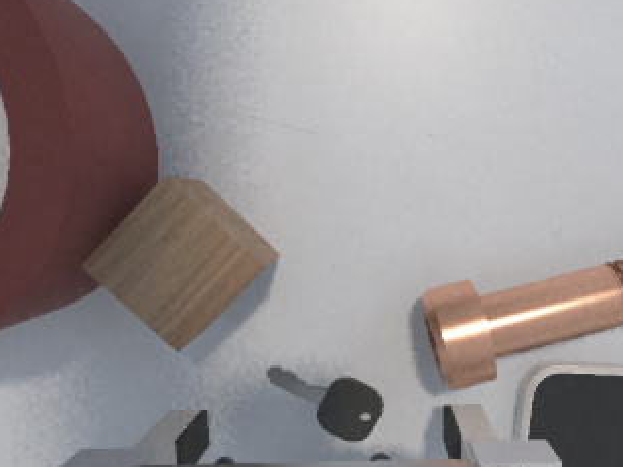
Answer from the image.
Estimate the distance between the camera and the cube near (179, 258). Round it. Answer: 13 cm.
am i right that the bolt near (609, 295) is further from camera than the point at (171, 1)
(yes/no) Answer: No.
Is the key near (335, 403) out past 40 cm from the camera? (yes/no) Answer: No.
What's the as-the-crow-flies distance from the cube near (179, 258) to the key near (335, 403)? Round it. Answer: 7 cm.
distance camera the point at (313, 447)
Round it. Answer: 17 cm.
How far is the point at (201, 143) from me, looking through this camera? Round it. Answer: 16 cm.
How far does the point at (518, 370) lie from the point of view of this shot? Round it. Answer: 16 cm.
